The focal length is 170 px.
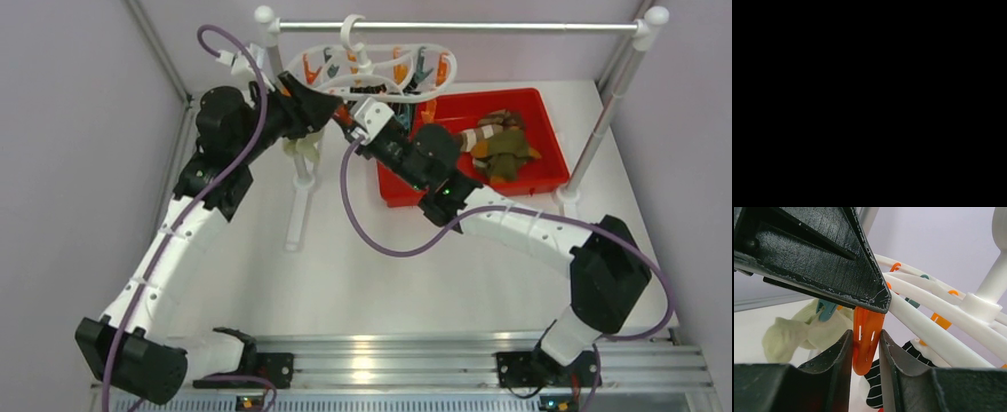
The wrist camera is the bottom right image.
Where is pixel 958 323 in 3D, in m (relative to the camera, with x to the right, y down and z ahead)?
(0.064, 0.009, 0.121)

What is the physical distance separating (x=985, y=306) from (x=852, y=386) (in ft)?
1.450

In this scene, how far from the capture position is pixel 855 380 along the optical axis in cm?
49.4

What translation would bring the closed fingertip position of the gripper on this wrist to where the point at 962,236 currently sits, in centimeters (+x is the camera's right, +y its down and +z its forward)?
(24.4, -21.4, 28.3)

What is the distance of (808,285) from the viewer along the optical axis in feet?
0.255

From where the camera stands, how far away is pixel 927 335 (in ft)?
0.307

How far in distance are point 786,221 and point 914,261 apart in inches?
20.11

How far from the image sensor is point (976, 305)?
0.384ft

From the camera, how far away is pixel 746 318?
498 mm

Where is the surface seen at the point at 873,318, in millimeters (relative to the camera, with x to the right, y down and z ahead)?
(2, 5, 127)

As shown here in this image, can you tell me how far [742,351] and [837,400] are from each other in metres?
0.481

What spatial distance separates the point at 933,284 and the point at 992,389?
0.168 metres

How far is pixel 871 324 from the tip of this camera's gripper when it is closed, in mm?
23

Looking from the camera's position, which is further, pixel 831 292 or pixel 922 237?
pixel 922 237

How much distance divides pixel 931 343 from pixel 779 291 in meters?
0.723

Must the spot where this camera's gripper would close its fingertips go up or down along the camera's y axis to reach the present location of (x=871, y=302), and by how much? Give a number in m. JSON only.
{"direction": "up", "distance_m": 0.025}

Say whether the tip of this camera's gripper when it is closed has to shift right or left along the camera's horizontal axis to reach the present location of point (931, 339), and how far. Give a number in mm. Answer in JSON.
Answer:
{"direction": "right", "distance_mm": 37}

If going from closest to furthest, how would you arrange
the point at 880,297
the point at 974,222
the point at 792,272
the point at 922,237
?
the point at 792,272
the point at 880,297
the point at 974,222
the point at 922,237

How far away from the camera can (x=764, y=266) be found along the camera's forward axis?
67 millimetres

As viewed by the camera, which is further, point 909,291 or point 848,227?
point 909,291

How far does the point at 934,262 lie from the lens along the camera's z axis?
1.614ft

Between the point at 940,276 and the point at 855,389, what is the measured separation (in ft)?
1.340

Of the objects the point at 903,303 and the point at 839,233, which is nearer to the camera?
the point at 839,233

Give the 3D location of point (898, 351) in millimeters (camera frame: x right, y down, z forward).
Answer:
(16, 23, 95)

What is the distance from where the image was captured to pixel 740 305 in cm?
54.9

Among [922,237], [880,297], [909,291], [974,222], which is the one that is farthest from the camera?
[922,237]

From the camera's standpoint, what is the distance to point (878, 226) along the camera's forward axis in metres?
0.595
